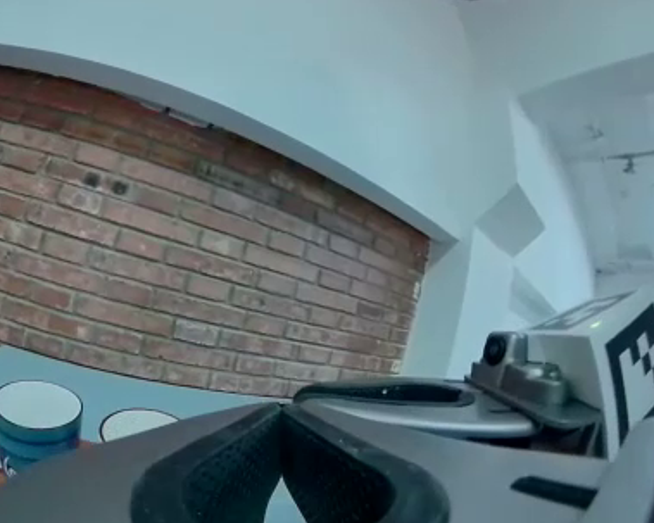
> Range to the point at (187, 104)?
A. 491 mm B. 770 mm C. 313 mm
A
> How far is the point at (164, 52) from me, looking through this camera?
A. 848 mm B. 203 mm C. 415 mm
C
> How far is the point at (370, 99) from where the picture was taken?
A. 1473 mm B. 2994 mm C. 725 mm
C
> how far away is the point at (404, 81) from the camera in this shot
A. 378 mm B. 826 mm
B
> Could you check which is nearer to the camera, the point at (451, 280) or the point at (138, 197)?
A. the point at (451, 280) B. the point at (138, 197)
B
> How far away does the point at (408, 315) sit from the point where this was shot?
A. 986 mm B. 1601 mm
A
